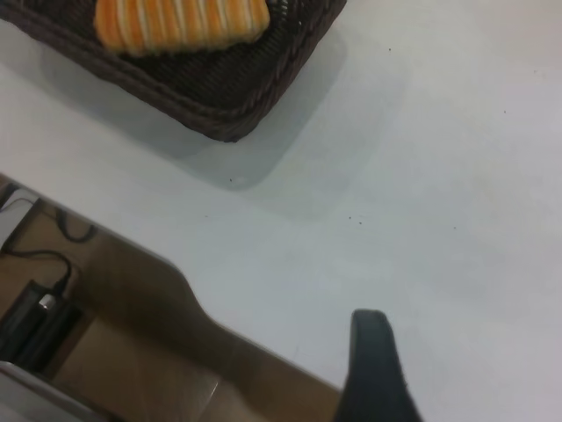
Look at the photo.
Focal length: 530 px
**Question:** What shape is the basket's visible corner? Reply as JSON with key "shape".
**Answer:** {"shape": "rounded"}

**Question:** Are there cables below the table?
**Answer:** Yes, at the lower left.

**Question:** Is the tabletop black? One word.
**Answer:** No

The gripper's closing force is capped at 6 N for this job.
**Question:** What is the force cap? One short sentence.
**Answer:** The closing force is capped at 6 N.

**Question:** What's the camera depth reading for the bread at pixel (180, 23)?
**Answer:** Maybe 45.2 centimetres.

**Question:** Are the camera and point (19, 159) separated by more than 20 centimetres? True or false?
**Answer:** true

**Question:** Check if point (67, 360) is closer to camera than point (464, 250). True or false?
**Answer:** false

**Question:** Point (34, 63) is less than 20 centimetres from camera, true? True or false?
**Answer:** false

